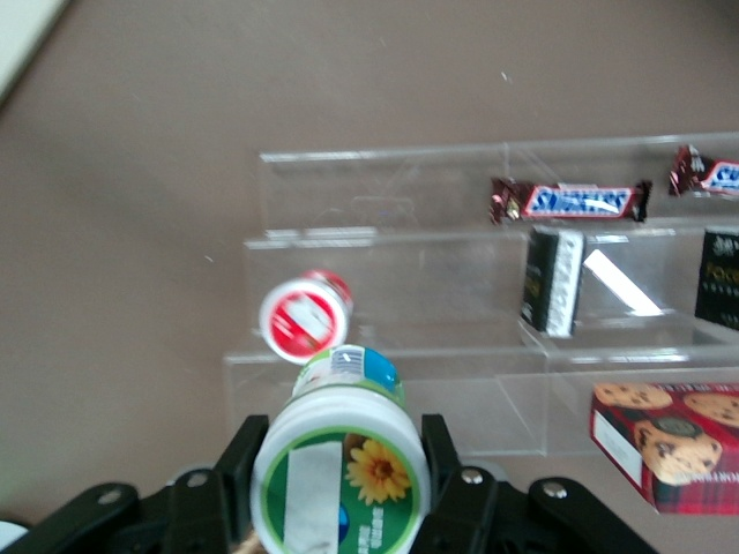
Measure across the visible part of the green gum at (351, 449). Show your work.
Actual size ≈ 4.7 cm
Edge pixels: (260, 449), (423, 449)
Size in pixels = 423 − 260 = 163 px
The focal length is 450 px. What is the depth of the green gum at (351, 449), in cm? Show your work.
Distance = focal length × actual size ÷ size in pixels = 450 × 4.7 ÷ 163 = 13.0 cm
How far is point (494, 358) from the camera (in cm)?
32.0
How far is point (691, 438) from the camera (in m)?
0.24
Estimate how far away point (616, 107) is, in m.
0.43
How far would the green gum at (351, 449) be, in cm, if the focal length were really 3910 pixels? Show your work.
Distance = focal length × actual size ÷ size in pixels = 3910 × 4.7 ÷ 163 = 112.7 cm
